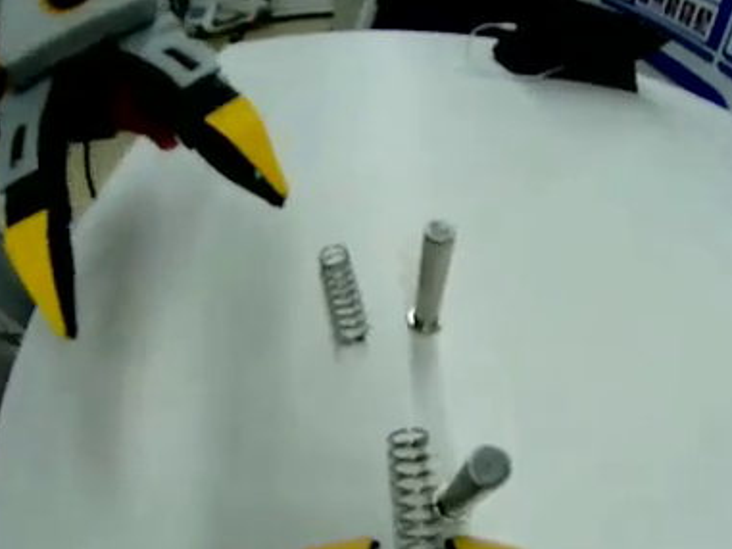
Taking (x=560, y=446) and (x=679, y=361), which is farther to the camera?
(x=679, y=361)

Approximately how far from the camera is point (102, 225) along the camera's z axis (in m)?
0.25

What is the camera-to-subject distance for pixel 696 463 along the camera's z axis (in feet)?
0.42

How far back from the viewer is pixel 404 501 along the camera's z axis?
0.431 ft

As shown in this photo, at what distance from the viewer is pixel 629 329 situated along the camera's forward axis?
182 millimetres

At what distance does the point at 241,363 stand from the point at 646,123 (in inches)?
19.70

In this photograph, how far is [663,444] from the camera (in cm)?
13.8

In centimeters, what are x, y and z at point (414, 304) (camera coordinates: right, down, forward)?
(2.3, 1.4, 19.4)

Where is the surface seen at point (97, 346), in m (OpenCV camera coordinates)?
(-0.147, 0.031, 0.183)

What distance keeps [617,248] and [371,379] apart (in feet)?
0.59

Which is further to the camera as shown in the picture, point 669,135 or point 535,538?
point 669,135

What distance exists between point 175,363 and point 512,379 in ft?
0.51

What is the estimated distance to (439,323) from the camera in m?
0.19

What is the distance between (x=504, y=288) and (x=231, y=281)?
0.14 m

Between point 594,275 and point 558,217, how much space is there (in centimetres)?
5.1

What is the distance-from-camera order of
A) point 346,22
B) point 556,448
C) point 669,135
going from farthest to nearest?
point 346,22 → point 669,135 → point 556,448

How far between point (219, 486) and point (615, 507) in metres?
0.16

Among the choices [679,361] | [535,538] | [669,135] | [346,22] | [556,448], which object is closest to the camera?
[535,538]

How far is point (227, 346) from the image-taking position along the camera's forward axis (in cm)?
18.0

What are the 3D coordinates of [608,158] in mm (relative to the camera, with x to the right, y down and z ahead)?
(209, -114, 305)

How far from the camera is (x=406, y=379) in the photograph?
0.17 m

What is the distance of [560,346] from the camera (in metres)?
0.18

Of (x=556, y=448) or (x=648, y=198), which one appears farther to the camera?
(x=648, y=198)
